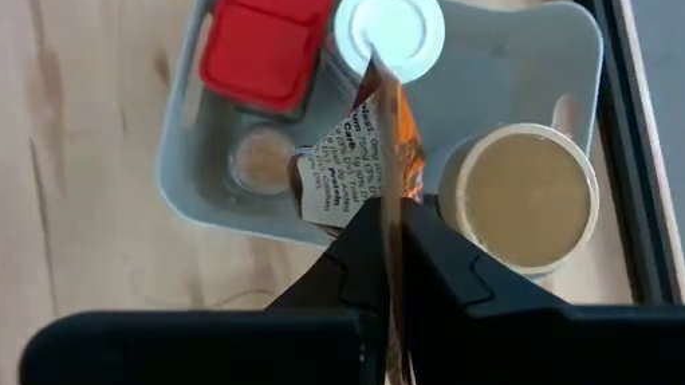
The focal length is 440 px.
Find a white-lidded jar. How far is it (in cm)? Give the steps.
Location: (390, 28)
Edges: (335, 20), (444, 33)
Size in pixels = sqrt((444 - 335)^2 + (33 - 20)^2) = 110 px
Actual size: about 4.4 cm
Depth = focal length * actual size / size in pixels = 440 * 4.4 / 110 = 17.6 cm
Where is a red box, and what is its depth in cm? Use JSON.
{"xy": [266, 32], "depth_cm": 19.3}
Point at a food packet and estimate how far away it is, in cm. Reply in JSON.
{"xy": [349, 171], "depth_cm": 12.1}
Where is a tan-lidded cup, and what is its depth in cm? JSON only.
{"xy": [524, 193], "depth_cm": 16.9}
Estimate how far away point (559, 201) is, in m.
0.169
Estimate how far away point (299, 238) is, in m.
0.194
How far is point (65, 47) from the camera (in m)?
0.268
